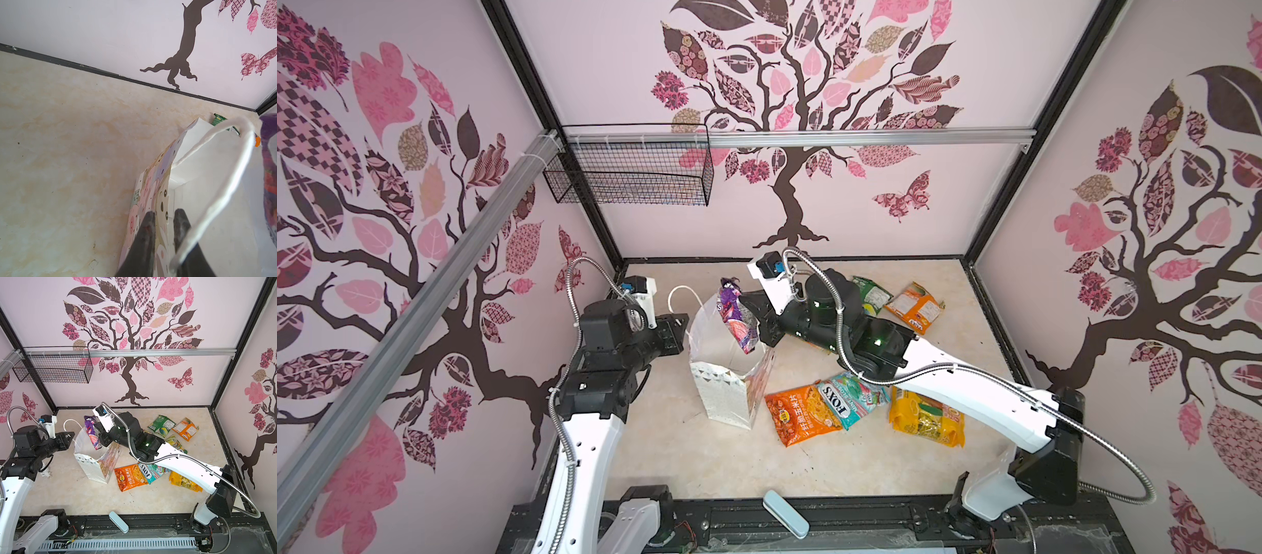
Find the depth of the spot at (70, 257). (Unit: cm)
Roughly 30.7 cm from the viewpoint.

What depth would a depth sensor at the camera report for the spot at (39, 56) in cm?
51.8 cm.

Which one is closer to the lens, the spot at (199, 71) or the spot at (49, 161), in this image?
It's the spot at (49, 161).

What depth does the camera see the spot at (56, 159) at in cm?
That's 38.2 cm.

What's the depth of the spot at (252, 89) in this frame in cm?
Approximately 71.6 cm.

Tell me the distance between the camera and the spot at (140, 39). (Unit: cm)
Around 50.0 cm.

